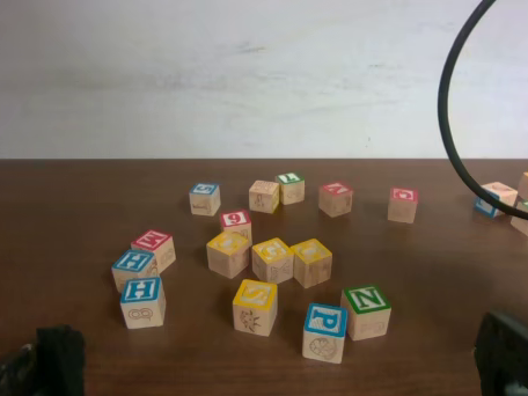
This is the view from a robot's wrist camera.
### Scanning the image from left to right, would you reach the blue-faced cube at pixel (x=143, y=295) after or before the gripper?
before

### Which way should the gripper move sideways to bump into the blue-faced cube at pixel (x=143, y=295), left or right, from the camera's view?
left

